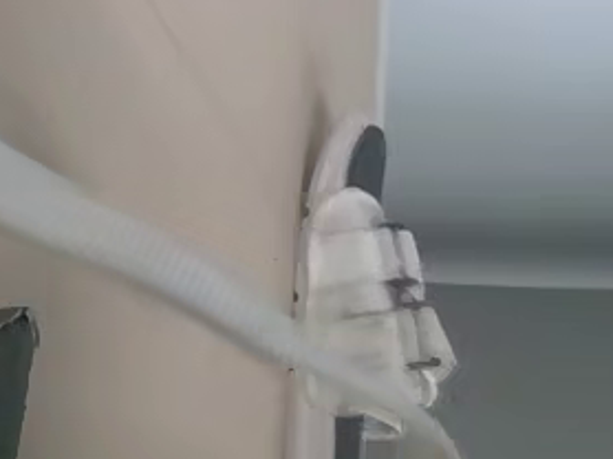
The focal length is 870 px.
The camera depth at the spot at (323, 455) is 14.8 inches.
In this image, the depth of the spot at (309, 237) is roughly 15.1 inches.
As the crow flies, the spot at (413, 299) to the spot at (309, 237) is 2.1 inches.
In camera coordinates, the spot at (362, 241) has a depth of 14.8 inches.
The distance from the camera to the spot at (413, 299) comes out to 15.3 inches.
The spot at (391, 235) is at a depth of 15.2 inches.
